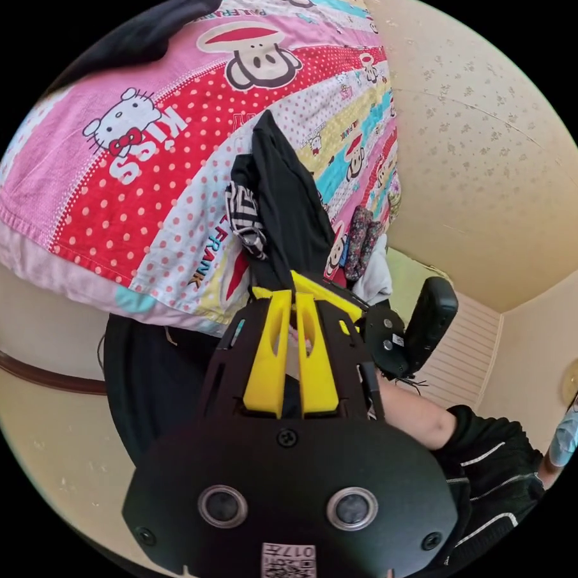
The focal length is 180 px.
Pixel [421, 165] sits 992 mm from the camera.
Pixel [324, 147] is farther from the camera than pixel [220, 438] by 322 mm.
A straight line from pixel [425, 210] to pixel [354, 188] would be 1368 mm long.
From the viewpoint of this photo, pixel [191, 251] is 207 mm away.
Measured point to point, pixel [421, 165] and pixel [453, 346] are 2502 mm apart.
